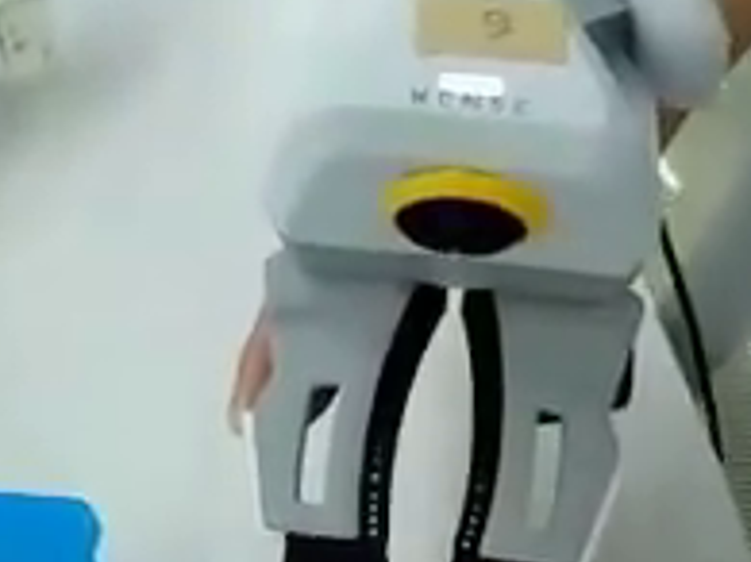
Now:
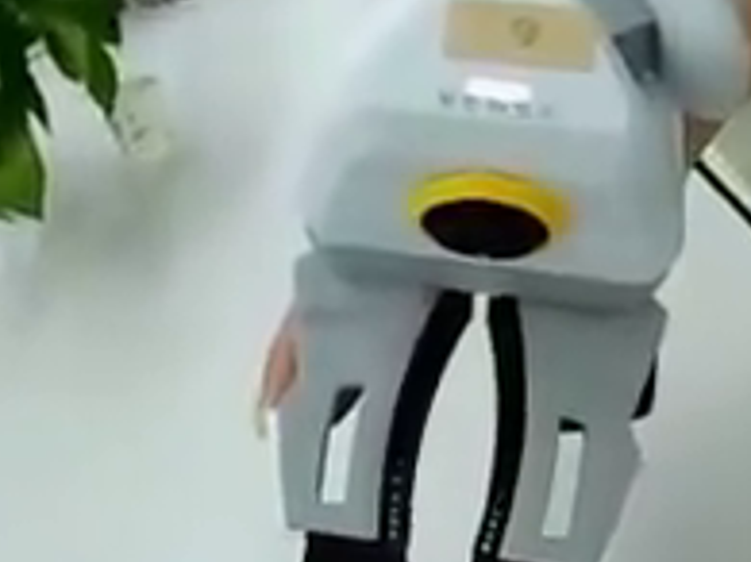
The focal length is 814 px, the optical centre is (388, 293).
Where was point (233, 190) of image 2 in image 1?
[90, 108]
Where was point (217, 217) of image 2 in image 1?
[66, 130]
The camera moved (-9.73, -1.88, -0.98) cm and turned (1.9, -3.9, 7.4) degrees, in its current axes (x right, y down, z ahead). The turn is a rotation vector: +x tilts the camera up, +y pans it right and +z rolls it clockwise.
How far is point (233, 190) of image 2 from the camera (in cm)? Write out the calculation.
In image 1: (90, 108)
Lens distortion: too large to triangulate
Depth by eye ≈ 70.6 cm
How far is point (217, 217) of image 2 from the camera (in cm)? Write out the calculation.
In image 1: (66, 130)
Lens distortion: too large to triangulate
Depth by eye ≈ 66.4 cm
